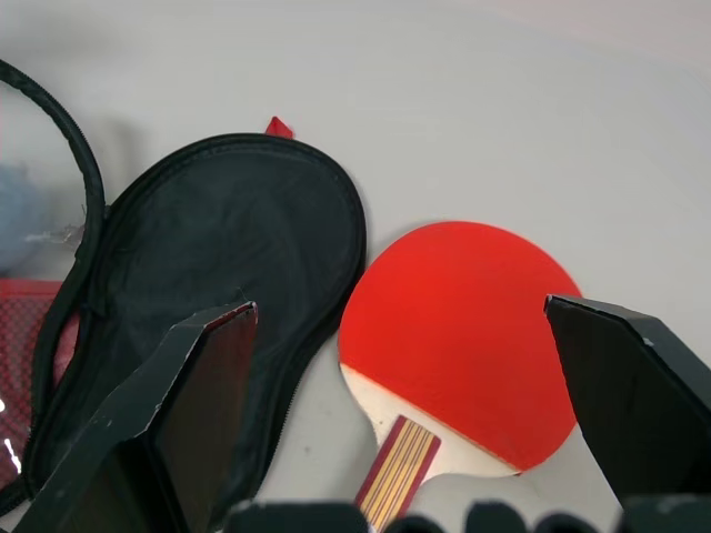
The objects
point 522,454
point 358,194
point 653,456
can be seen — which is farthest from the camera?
point 358,194

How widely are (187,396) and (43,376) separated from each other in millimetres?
231

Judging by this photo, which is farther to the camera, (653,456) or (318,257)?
(318,257)

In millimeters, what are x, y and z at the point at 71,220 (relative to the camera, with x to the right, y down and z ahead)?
(-188, -31, 292)

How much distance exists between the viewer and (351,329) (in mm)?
269

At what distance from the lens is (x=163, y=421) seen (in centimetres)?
6.0

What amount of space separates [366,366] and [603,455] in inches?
7.27

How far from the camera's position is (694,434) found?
63mm

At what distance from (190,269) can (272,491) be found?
0.145 metres

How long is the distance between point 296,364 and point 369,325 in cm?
5.0

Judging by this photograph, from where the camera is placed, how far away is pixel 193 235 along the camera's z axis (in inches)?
11.80

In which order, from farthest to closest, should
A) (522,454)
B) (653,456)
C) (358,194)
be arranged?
(358,194)
(522,454)
(653,456)

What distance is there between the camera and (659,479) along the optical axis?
0.214 ft

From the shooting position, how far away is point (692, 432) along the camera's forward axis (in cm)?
6.3

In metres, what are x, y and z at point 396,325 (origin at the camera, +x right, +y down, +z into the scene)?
(0.028, 0.037, 0.272)

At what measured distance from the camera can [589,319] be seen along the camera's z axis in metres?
0.086

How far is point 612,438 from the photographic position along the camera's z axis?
0.251ft

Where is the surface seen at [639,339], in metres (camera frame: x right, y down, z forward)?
(0.048, 0.012, 0.072)

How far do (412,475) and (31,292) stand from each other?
24.9 centimetres

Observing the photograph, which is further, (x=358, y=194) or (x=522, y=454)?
(x=358, y=194)

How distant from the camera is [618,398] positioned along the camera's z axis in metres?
0.076

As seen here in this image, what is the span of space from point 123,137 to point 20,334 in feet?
0.561

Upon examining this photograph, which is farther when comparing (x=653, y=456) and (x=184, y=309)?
(x=184, y=309)
